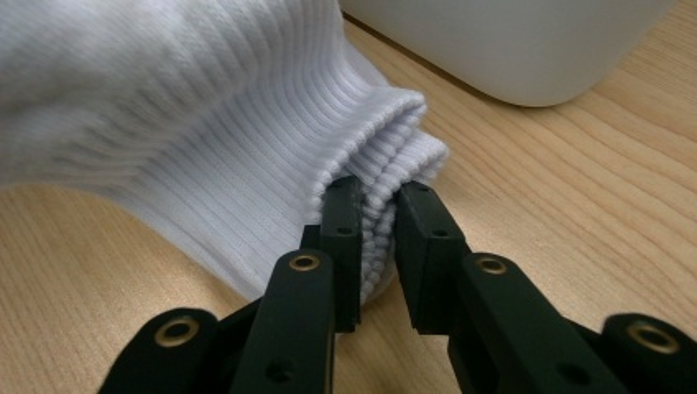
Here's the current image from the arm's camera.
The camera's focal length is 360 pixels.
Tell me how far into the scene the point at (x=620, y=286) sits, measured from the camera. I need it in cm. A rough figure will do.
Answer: 11 cm
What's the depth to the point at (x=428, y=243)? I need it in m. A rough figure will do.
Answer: 0.07 m
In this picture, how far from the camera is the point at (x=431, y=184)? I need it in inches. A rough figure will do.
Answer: 5 in
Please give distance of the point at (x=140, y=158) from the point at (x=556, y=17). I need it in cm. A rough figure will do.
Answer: 12 cm
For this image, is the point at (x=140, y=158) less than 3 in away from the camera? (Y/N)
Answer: N
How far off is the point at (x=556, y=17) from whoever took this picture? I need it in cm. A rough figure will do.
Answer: 10 cm
